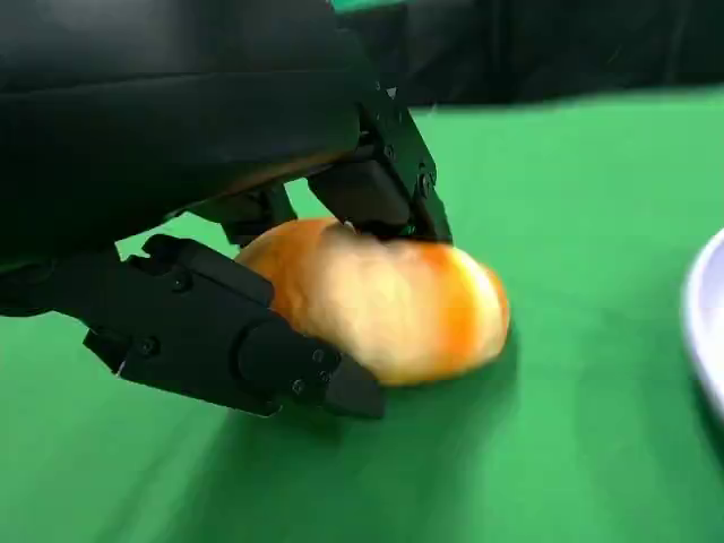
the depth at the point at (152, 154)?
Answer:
2.4 in
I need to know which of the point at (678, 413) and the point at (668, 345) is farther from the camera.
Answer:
the point at (668, 345)
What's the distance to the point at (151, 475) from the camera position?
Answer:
5.7 in
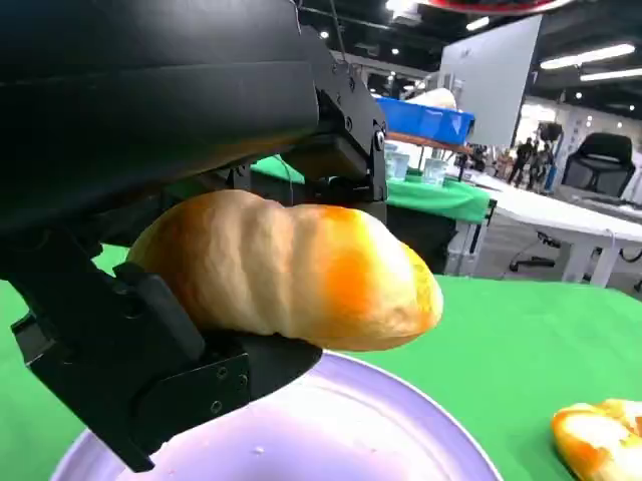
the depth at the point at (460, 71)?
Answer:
54.1 in
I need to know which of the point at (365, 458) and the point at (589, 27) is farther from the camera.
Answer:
the point at (589, 27)
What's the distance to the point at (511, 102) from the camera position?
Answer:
44.5 in
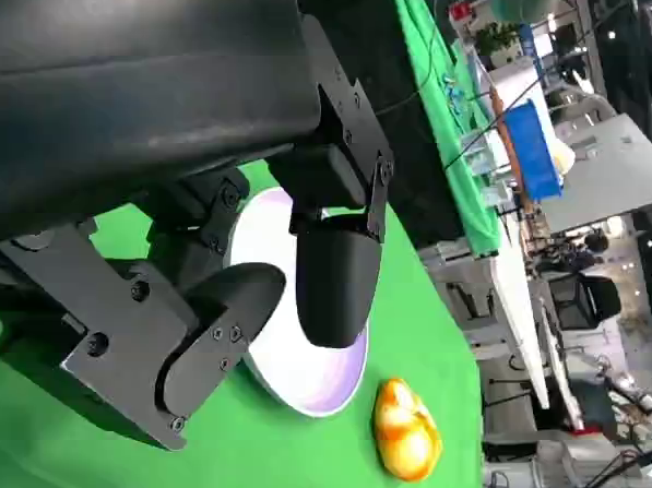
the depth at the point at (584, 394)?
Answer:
105.5 in
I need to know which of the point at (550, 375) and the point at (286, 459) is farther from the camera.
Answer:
the point at (550, 375)
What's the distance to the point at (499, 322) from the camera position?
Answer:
46.4 in
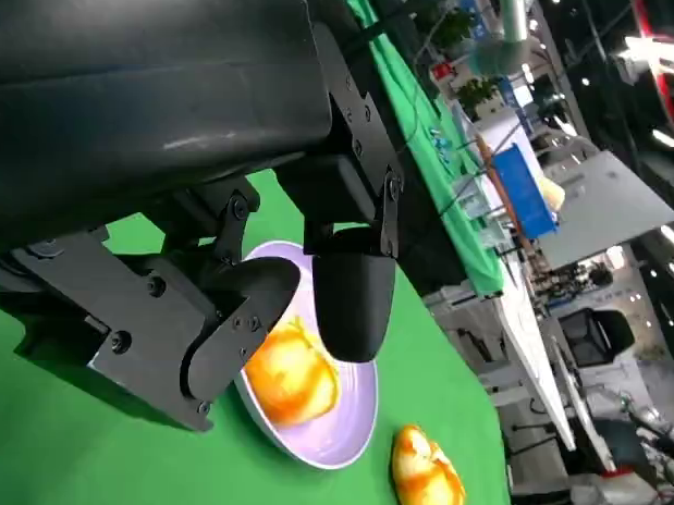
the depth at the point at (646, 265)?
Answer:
158.3 in
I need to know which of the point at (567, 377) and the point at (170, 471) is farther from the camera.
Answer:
the point at (567, 377)
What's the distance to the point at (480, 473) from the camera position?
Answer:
25.1 in
